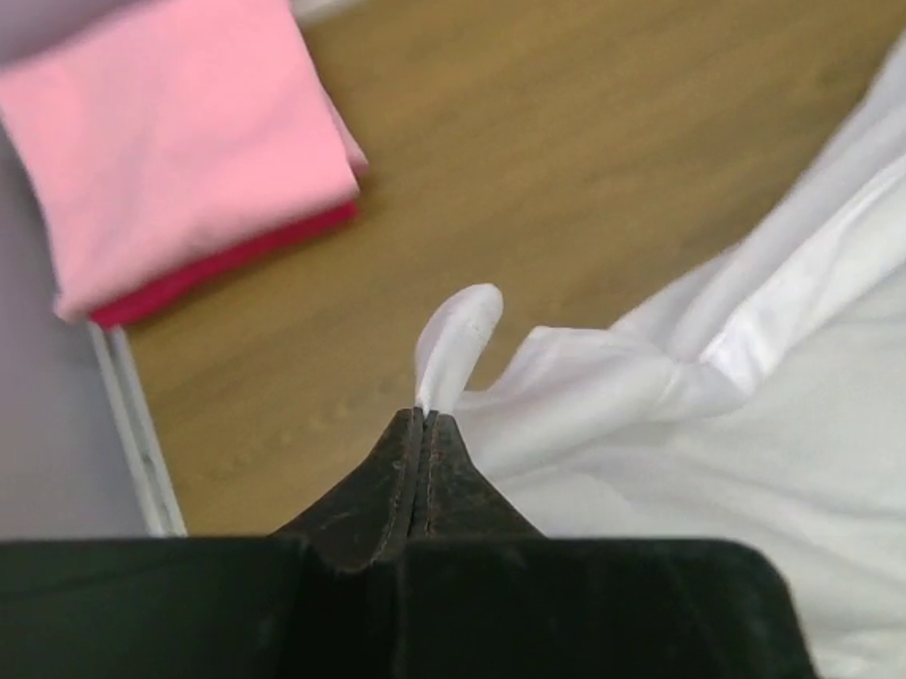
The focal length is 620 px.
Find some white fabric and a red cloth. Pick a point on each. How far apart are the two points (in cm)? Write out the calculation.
White fabric: at (766, 406), depth ≈ 38.2 cm
Red cloth: at (148, 299), depth ≈ 43.9 cm
Offset in the image plane ≈ 41.6 cm
Depth offset = 43.9 - 38.2 = 5.7 cm
Distance = √(offset in the image plane² + depth offset²) = √(41.6² + 5.7²) = 42.0 cm
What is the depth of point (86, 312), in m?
0.42
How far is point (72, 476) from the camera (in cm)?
43.3
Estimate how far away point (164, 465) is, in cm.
45.5
